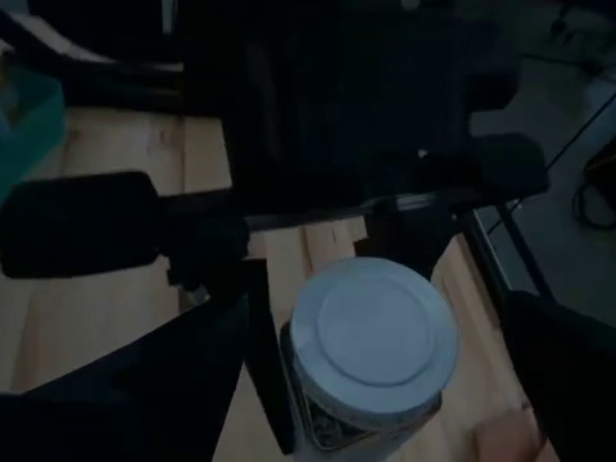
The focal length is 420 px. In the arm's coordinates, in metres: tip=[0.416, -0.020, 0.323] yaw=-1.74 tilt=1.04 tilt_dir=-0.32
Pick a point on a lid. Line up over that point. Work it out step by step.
Lid: at (374, 338)
Spot straight below the gripper: (373, 318)
Gap right in the picture ≈ 0.000 m
Gap up in the picture ≈ -0.006 m
Picture right, in the arm's axes = (cos(yaw), sin(yaw)) = (cos(-1.74), sin(-1.74)) = (-0.168, -0.986)
Picture up, in the arm's axes = (-sin(yaw), cos(yaw)) = (0.986, -0.168)
Move = gap right × picture right + gap up × picture up = 0.000 × (-0.168, -0.986) + (-0.006) × (0.986, -0.168) = (-0.006, 0.001) m
New position = tip + move = (0.416, -0.020) + (-0.006, 0.001) = (0.410, -0.019) m
Length of the move = √((-0.006)² + 0.001²) = 0.006 m
Already lined up (within 0.02 m)? 0.006 < 0.02, so yes
